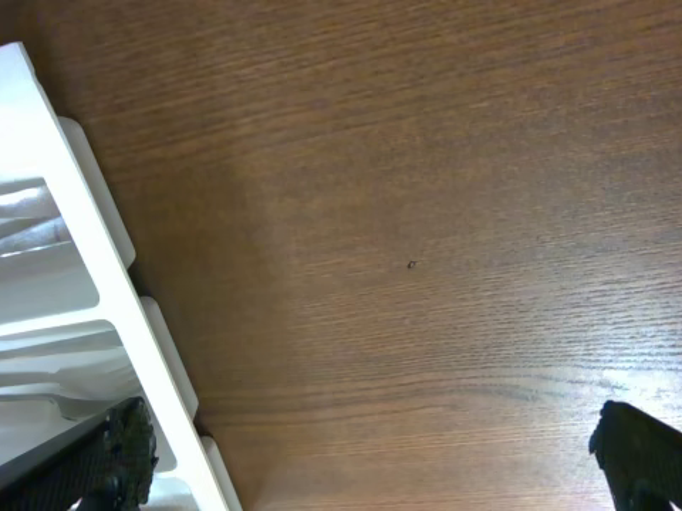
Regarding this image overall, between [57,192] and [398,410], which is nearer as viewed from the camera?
[57,192]

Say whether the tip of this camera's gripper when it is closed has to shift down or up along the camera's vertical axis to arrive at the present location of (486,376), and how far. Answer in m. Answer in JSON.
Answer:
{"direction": "down", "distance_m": 0.037}

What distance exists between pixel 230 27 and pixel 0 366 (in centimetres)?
26.7

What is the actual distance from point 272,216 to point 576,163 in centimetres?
15.9

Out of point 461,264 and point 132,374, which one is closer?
point 461,264

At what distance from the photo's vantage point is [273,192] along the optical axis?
0.250m

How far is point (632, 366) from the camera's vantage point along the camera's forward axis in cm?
24.8

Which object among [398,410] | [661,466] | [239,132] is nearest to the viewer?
[661,466]

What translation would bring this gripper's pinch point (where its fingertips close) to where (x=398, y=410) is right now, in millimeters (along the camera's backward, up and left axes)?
(-190, -62, -29)

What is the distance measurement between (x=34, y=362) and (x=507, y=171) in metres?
0.314

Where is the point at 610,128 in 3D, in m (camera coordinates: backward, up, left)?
(-0.209, 0.060, -0.128)

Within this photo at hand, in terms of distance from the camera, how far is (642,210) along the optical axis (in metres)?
0.219

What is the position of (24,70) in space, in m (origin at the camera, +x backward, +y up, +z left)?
(-0.195, 0.075, 0.128)

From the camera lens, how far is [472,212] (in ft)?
0.768

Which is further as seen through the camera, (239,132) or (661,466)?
(239,132)

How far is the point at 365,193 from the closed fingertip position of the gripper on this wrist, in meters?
0.161

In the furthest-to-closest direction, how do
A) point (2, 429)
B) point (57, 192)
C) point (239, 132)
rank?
point (2, 429) > point (239, 132) > point (57, 192)

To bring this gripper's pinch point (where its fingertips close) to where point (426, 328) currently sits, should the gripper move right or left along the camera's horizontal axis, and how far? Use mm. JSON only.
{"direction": "right", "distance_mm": 43}

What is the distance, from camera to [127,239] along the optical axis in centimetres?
27.0

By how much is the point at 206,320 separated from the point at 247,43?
15.8 centimetres

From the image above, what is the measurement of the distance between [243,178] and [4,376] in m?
0.223

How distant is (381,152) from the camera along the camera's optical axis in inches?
9.14

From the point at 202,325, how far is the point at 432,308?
0.139 meters

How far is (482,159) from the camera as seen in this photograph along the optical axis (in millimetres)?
224

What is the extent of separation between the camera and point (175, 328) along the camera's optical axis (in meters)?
0.291

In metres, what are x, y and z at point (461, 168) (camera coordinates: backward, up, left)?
(-0.228, 0.044, -0.061)

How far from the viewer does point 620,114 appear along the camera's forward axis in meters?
0.206
